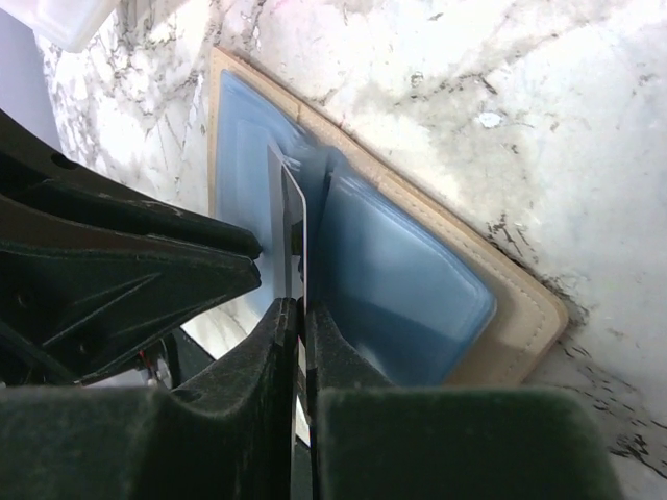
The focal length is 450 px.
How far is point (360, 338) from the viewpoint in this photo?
0.14 metres

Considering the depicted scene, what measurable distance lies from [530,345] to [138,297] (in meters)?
0.13

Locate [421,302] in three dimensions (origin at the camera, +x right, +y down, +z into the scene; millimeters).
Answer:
(23, 14, 120)

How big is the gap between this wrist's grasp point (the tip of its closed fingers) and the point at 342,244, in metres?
0.03

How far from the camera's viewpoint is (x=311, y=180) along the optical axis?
0.15 m

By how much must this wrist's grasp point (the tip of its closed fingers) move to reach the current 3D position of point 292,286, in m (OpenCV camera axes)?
(-0.005, -0.006, 0.016)

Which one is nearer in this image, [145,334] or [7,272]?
[7,272]

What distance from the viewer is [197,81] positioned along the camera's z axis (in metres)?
0.21

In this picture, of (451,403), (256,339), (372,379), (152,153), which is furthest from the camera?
(152,153)

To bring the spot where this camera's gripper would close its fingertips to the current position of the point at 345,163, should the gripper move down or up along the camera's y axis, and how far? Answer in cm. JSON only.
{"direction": "up", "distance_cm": 4.6}

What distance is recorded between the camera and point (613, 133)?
84 millimetres

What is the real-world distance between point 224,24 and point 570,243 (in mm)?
155

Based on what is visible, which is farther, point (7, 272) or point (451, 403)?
point (7, 272)

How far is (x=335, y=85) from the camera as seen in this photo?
5.46 inches

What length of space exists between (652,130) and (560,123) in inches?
0.63

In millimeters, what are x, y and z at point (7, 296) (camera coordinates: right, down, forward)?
(-109, 15, 146)

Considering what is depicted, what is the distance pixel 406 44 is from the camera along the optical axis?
0.374ft

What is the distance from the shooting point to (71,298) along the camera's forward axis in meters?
0.16

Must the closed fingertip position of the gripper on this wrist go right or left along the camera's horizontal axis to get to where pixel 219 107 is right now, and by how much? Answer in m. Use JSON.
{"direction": "left", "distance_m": 0.036}

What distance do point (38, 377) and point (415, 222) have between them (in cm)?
15.2

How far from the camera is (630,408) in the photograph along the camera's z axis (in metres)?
0.09

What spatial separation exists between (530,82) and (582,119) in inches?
0.51

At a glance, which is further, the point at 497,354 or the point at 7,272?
the point at 7,272

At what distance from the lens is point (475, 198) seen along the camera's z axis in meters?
0.11

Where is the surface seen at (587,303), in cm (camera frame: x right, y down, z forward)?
(5.3, 1.1, 9.5)

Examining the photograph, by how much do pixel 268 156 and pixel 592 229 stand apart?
0.11m

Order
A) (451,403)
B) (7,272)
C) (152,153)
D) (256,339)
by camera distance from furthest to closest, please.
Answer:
1. (152,153)
2. (7,272)
3. (256,339)
4. (451,403)
